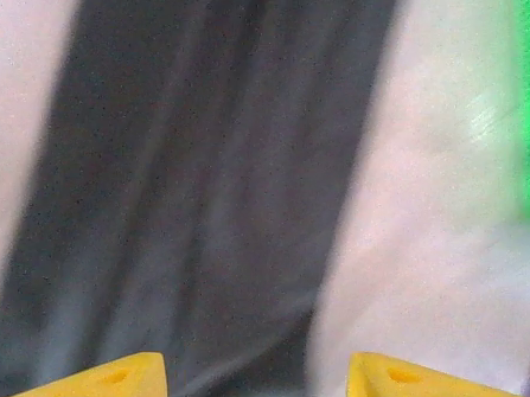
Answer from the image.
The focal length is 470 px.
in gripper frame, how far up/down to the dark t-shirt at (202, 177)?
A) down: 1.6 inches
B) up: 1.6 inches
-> A
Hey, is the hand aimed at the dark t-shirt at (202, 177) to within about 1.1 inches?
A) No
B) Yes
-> A
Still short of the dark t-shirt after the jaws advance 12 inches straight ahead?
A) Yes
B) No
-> B
